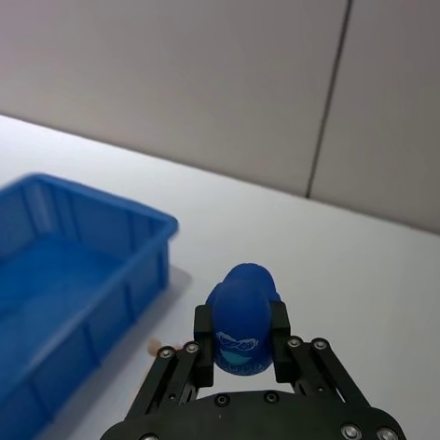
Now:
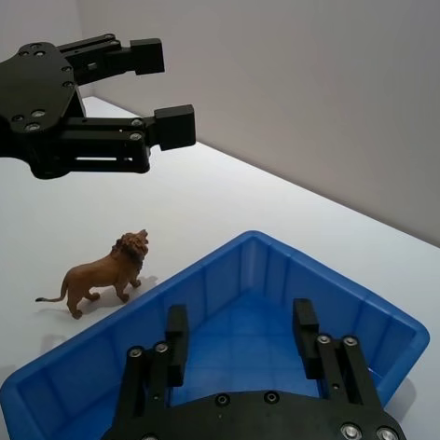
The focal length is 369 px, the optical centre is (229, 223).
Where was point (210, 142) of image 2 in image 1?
[16, 115]
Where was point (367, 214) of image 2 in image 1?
[170, 161]
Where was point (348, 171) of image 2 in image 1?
[145, 123]
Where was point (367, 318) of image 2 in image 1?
[136, 224]
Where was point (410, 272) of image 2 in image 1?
[200, 198]
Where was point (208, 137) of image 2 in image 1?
[13, 111]
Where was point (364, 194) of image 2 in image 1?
[163, 142]
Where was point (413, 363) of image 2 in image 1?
[161, 243]
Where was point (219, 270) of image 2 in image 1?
[1, 213]
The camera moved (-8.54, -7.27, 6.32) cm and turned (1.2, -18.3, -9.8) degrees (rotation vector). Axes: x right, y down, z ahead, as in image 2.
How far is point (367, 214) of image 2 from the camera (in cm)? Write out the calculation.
In image 1: (170, 161)
Lens distortion: small
Without the rotation = (170, 161) rotated by (-1.2, 18.3, 9.8) degrees = (299, 170)
Shift in x = 299 - 367 = -68 px
Pixels from centre = 299 - 229 = 70 px
Depth = (focal length * move right - pixels from centre * move ahead) / shift = (369 * (-8.54) - 70 * 6.32) / (-68) = (-3151.26 - 442.4) / (-68) = -3593.66 / (-68) = 52.8 cm
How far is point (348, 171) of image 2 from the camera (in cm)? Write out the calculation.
In image 1: (145, 123)
Lens distortion: small
Without the rotation = (145, 123) rotated by (-1.2, 18.3, 9.8) degrees = (281, 130)
Shift in x = 281 - 348 = -67 px
Pixels from centre = 281 - 229 = 52 px
Depth = (focal length * move right - pixels from centre * move ahead) / shift = (369 * (-8.54) - 52 * 6.32) / (-67) = (-3151.26 - 328.64) / (-67) = -3479.9 / (-67) = 51.9 cm
